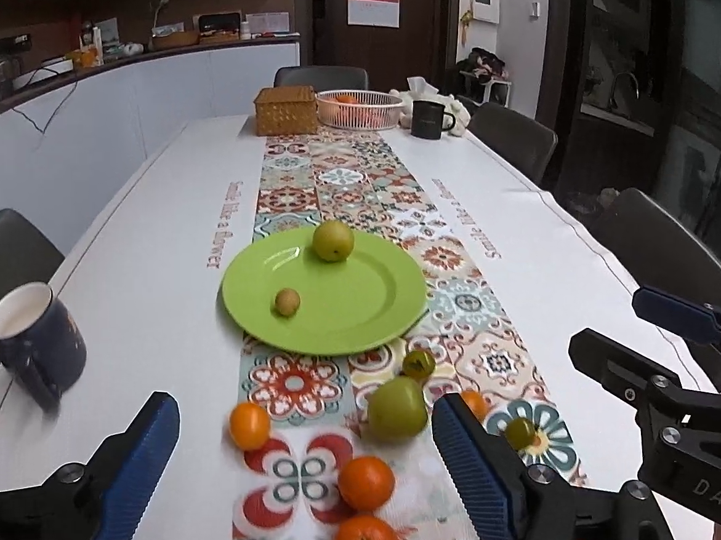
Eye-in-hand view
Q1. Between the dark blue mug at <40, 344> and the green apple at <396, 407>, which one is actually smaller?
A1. the green apple

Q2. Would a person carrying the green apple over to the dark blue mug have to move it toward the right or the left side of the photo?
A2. left

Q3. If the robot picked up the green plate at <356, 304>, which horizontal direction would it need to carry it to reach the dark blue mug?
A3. left

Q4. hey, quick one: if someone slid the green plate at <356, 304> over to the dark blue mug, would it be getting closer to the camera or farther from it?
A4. closer

